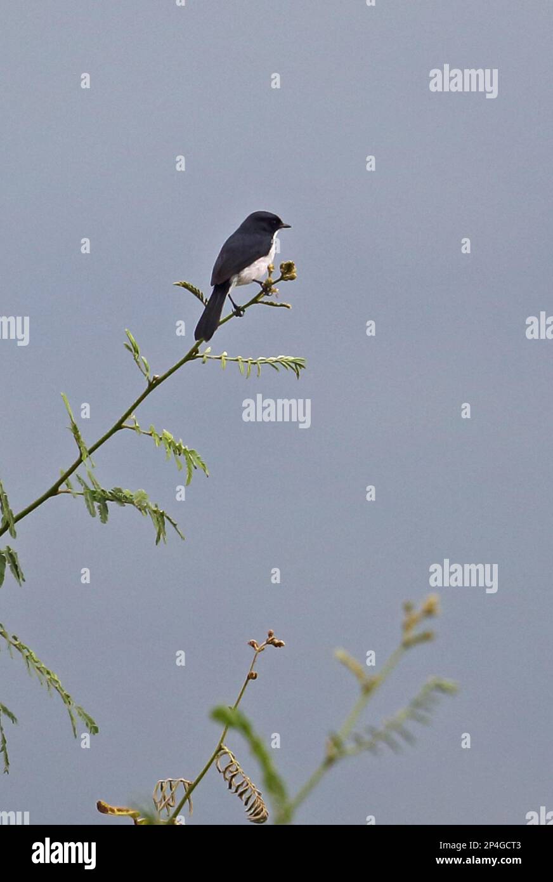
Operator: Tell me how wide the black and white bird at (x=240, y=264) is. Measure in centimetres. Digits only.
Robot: 5
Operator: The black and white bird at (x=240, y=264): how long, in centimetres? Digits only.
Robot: 14
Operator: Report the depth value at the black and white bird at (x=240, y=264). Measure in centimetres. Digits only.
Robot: 137
